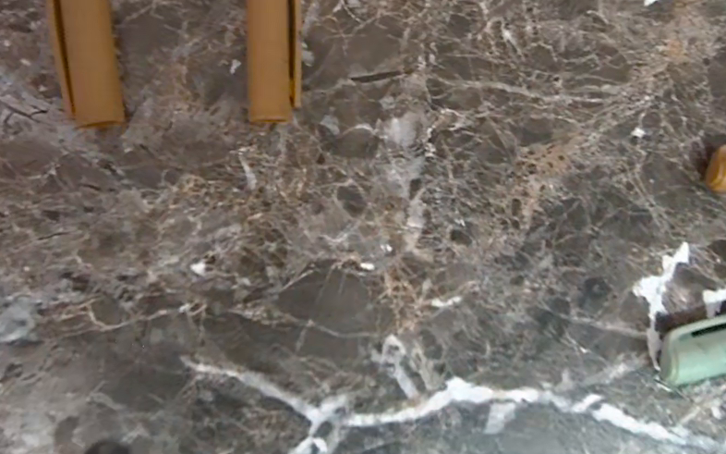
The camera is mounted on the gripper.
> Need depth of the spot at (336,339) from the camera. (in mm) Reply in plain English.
In camera coordinates, the spot at (336,339) has a depth of 214mm.
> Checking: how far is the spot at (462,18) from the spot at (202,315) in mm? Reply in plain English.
A string stretched from the spot at (462,18) to the spot at (202,315) would measure 127mm.
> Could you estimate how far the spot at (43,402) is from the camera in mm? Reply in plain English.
Relative to the camera, the spot at (43,402) sits at a depth of 206mm.
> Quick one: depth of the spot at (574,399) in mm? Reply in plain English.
The z-distance from the camera to the spot at (574,399) is 224mm.
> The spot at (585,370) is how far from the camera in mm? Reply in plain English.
The camera depth at the spot at (585,370) is 224mm.
